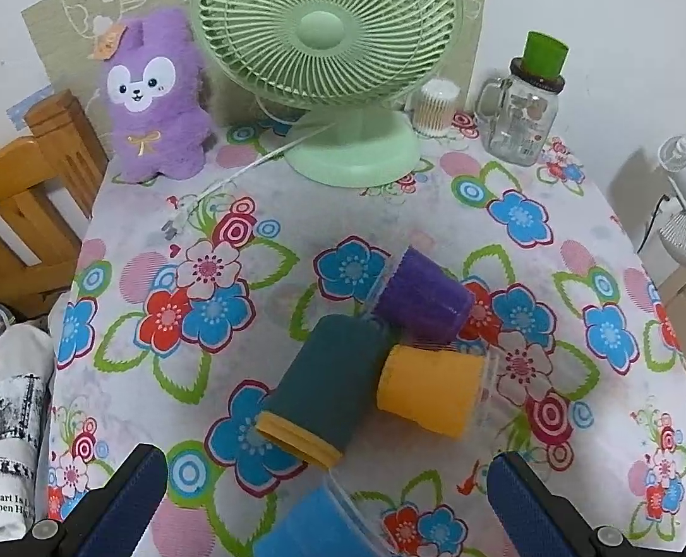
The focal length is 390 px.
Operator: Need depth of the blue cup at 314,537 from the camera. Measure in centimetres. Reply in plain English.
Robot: Looking through the camera, the blue cup at 314,537 is about 19.7 cm away.
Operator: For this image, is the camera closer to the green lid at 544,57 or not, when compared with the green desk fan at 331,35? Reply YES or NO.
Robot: NO
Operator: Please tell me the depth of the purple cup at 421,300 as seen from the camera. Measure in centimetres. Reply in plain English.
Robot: In camera coordinates, the purple cup at 421,300 has a depth of 30.4 cm.
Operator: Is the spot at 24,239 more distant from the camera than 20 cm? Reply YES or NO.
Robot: YES
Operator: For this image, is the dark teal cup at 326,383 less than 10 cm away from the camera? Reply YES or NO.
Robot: NO
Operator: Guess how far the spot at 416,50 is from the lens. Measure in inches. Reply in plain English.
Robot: The estimated depth of the spot at 416,50 from the camera is 10.7 in.
